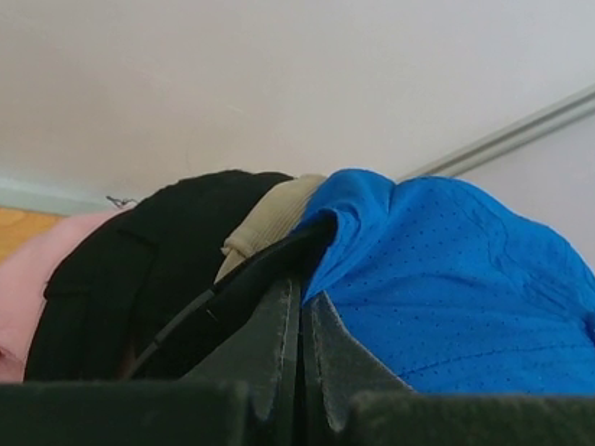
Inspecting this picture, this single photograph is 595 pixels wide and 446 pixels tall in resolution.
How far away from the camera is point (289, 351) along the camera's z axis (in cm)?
9.6

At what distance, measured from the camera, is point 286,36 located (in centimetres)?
50.8

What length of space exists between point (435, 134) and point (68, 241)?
668 millimetres

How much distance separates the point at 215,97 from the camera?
0.569 m

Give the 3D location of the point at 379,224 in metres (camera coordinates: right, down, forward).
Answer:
(0.023, 0.000, 0.162)

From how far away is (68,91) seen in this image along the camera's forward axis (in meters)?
0.502

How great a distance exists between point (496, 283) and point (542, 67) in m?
0.598

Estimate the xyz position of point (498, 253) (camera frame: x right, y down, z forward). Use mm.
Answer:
(63, 9, 174)

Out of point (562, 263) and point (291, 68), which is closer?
point (562, 263)

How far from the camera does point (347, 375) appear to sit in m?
0.084

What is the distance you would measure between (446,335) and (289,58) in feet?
1.416

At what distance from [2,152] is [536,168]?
0.689 metres

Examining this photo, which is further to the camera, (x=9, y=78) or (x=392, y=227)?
(x=9, y=78)

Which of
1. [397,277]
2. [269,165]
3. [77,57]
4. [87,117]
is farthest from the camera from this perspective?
[269,165]

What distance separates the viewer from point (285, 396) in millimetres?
77

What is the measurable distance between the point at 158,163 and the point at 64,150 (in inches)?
4.35

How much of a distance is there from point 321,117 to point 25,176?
33.7cm

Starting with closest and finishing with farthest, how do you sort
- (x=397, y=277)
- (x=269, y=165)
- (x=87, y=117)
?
(x=397, y=277)
(x=87, y=117)
(x=269, y=165)

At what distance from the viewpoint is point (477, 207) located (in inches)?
7.06

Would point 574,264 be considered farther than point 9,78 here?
No

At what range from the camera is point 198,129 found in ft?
2.027

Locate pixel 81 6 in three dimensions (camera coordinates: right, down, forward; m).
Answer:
(-0.160, -0.160, 0.416)

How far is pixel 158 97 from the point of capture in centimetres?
54.5
